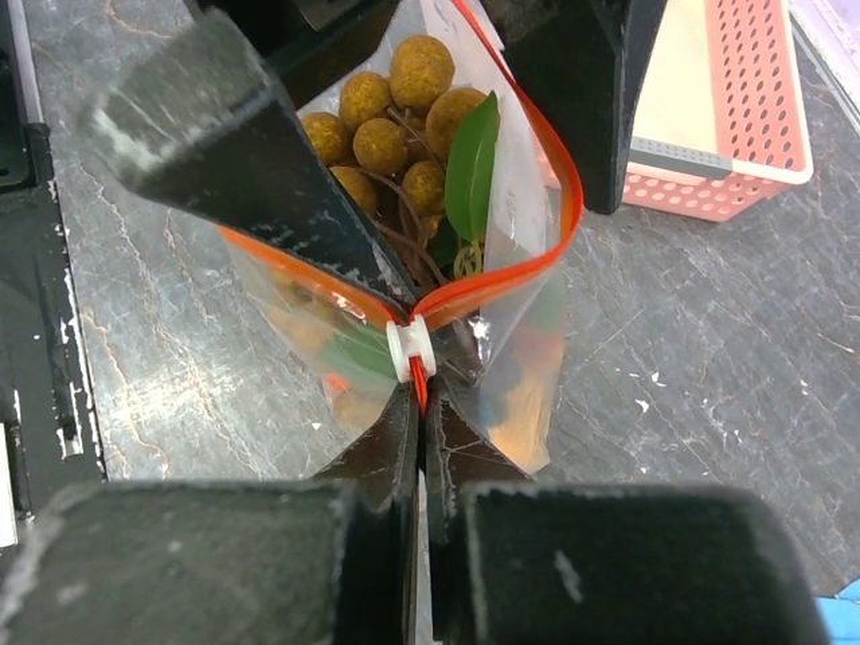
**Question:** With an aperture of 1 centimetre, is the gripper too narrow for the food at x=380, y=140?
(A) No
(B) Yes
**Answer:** B

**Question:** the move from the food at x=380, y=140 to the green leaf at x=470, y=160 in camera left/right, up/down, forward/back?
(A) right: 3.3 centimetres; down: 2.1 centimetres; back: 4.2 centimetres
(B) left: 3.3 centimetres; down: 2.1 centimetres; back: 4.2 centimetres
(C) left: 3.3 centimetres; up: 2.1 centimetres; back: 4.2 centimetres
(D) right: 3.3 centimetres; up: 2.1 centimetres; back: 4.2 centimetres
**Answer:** A

